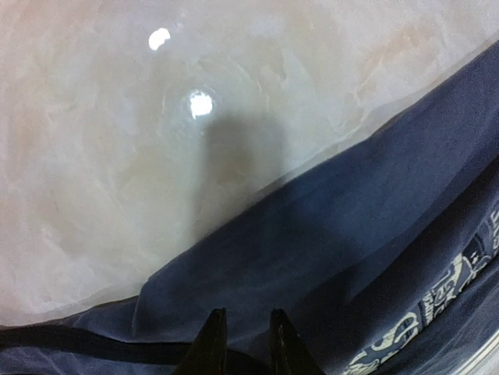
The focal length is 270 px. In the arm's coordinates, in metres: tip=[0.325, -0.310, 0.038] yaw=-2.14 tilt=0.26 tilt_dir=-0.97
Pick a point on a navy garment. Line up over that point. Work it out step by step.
Navy garment: pixel (348, 246)
Where the gripper would land: (242, 283)
Offset right in the image ≈ 0.054 m
Offset up in the image ≈ 0.016 m
Image right, in the arm's axes = (cos(yaw), sin(yaw)) = (cos(-2.14), sin(-2.14)) = (-0.539, -0.842)
Image up, in the arm's axes = (-sin(yaw), cos(yaw)) = (0.842, -0.539)
Move = offset right × image right + offset up × image up = 0.054 × (-0.539, -0.842) + 0.016 × (0.842, -0.539) = (-0.016, -0.054) m
New position = tip + move = (0.325, -0.310) + (-0.016, -0.054) = (0.309, -0.364) m
Length of the move = √((-0.016)² + (-0.054)²) = 0.056 m
Lined up before the move (within 0.02 m)? 0.056 ≥ 0.02, so no
